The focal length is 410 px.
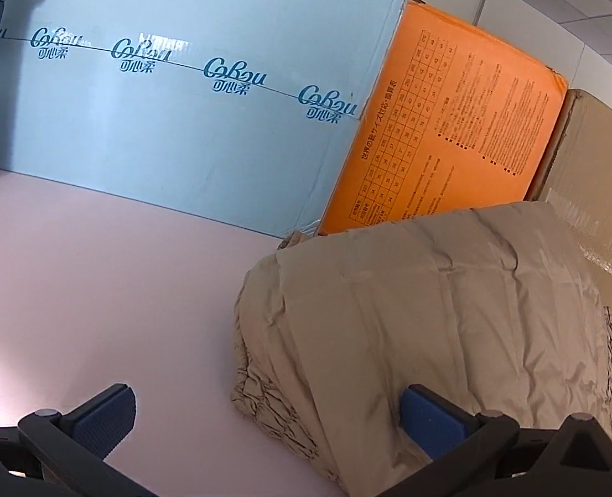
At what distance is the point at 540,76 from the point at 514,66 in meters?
0.032

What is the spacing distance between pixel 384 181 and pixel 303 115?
12.2 centimetres

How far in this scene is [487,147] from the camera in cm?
40.2

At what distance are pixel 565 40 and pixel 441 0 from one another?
4.474ft

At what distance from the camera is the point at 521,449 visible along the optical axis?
83 mm

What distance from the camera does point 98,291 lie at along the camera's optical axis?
0.236 metres

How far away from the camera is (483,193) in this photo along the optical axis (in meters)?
0.417

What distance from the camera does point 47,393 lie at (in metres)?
0.153

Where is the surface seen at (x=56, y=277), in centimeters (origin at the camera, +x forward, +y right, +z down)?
(23.0, -15.9, 1.6)

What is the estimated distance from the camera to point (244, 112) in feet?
1.168

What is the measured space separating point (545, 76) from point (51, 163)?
20.32 inches

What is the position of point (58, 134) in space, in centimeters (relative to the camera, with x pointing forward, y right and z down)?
(33.4, -23.1, -11.6)

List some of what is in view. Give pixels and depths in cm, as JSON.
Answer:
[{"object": "pink desk", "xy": [88, 272], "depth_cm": 24.9}]

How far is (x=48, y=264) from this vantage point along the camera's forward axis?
23.8cm

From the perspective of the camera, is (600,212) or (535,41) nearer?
(600,212)

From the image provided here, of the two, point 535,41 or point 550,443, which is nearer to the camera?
point 550,443

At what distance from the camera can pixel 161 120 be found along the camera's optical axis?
348 mm

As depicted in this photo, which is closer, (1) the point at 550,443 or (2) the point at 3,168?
(1) the point at 550,443
